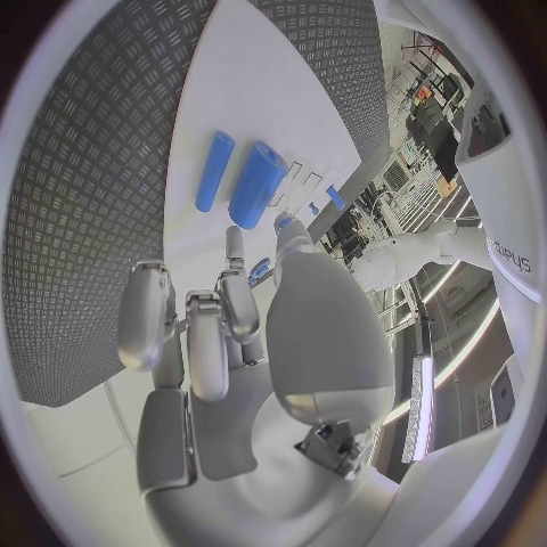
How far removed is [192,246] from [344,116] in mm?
237

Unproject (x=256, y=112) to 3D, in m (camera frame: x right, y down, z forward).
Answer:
(-0.008, -0.097, 0.092)

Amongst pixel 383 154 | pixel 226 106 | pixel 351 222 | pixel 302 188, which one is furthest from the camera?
pixel 351 222

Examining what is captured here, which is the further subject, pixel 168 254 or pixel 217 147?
pixel 168 254

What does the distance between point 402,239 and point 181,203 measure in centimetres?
52.3

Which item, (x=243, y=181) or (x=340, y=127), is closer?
(x=243, y=181)

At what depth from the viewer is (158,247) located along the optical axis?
0.445 ft

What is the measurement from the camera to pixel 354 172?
0.328m

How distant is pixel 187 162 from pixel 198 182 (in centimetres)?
2.0

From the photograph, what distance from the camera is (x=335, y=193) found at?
0.269m

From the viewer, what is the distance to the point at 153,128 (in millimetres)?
62

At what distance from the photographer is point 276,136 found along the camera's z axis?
12.1cm

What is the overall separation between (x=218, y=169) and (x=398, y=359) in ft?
8.555

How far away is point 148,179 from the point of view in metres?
0.083

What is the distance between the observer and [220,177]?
0.335 ft

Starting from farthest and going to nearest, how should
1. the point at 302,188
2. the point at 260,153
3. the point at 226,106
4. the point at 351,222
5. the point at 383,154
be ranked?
the point at 351,222
the point at 383,154
the point at 302,188
the point at 260,153
the point at 226,106

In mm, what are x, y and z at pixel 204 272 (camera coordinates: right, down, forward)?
(-102, 0, 235)

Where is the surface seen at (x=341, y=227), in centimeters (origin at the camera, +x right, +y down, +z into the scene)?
(88.2, -43.9, 169.2)

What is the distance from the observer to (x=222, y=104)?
74 millimetres

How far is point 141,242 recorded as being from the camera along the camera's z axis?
4.51 inches

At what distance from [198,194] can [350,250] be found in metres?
1.879

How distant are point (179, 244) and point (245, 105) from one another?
0.414 feet

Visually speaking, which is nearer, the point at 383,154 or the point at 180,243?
the point at 180,243
